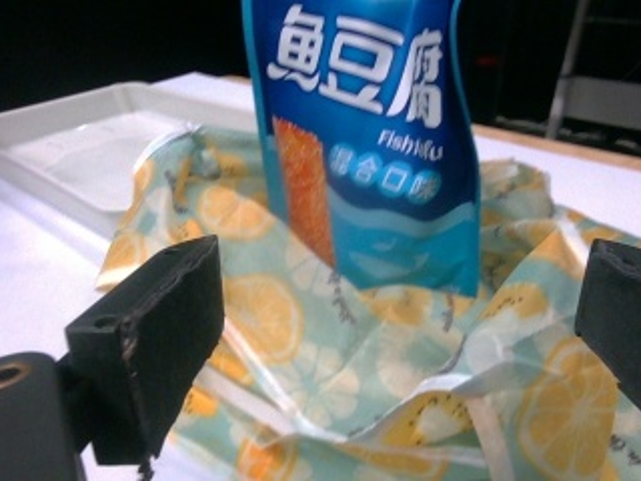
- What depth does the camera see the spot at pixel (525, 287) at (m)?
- 0.148 m
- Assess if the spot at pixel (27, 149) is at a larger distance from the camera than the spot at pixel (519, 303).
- yes
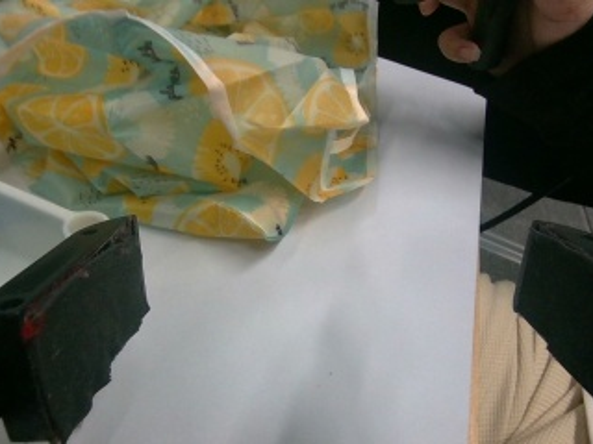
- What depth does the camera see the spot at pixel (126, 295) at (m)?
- 0.083 m
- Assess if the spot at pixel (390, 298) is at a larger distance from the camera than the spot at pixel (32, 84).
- yes
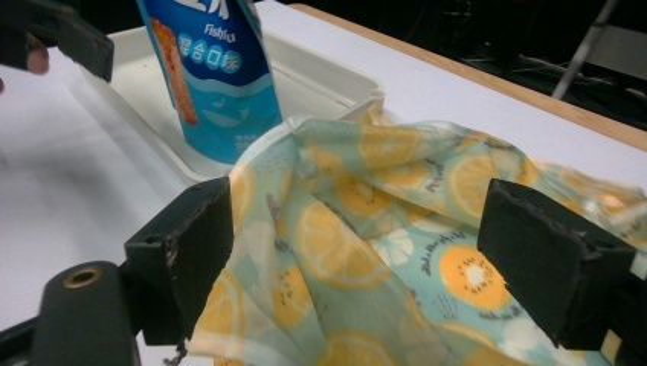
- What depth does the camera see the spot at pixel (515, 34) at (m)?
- 1.513 m
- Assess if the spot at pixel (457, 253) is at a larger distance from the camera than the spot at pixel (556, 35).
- no
